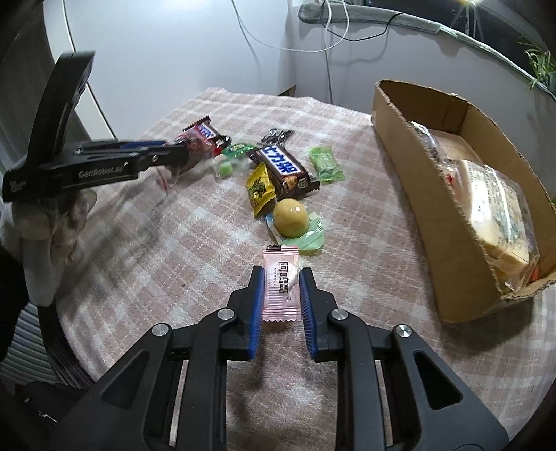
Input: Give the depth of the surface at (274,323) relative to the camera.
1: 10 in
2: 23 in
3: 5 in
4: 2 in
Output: 3
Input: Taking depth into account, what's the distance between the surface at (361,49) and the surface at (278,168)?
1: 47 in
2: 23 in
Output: 2
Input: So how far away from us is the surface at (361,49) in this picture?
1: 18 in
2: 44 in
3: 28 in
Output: 1
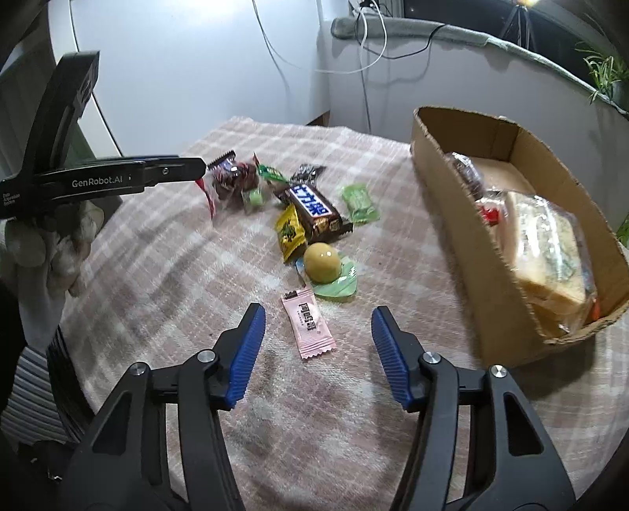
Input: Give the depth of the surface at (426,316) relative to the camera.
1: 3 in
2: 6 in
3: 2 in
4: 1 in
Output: 2
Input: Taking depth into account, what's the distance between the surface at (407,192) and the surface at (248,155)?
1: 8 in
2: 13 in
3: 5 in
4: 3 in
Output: 1
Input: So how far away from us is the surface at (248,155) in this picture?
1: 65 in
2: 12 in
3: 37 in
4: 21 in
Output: 2
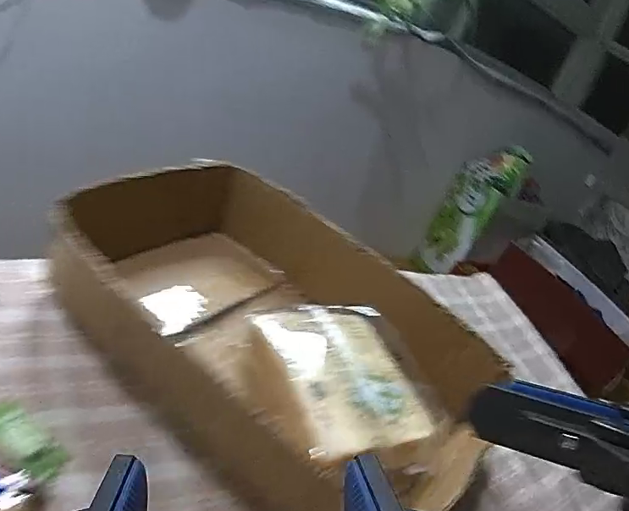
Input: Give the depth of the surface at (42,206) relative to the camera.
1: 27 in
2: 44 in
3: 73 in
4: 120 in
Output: 1
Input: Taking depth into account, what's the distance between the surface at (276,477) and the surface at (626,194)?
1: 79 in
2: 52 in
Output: 2
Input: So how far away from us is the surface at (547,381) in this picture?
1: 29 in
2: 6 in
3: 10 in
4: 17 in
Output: 4
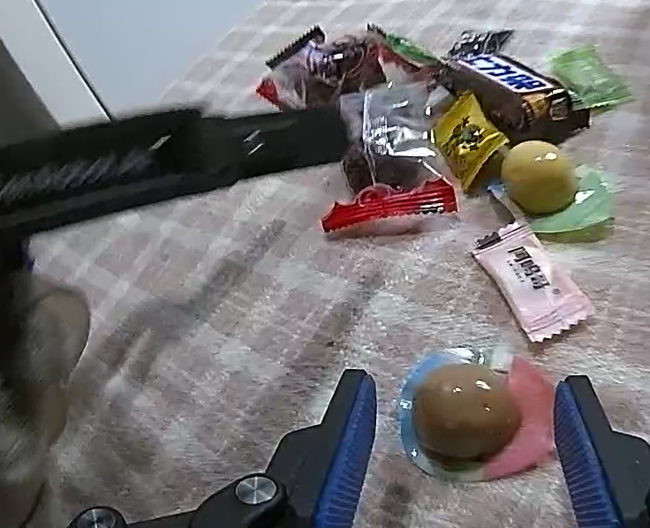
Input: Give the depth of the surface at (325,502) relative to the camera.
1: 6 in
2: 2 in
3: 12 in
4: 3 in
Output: 4
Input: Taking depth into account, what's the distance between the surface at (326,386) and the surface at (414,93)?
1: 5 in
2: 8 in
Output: 1
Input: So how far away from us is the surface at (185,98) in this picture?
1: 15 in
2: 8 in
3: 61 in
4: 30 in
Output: 1
